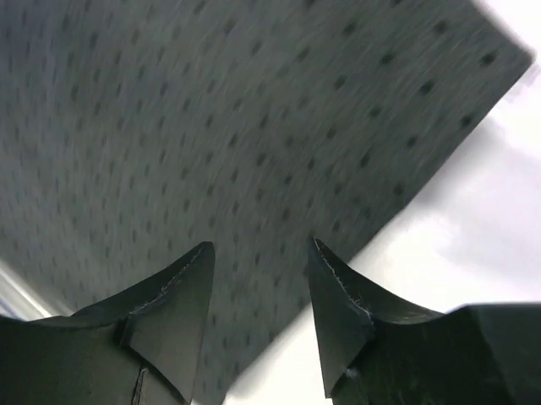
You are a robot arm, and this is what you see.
closer one? the spot at (185,245) / the spot at (401,167) The spot at (401,167)
closer one? the spot at (152,299) / the spot at (497,235) The spot at (152,299)
closer one? the spot at (292,82) / the spot at (473,369) The spot at (473,369)
Tell me the distance between the spot at (185,245) and the spot at (152,299). Around 18.3 centimetres
Quick one: depth of the spot at (434,204)? Around 17.9 centimetres
Using depth, how far is the spot at (497,235) from the spot at (434,204)? Around 3.4 centimetres
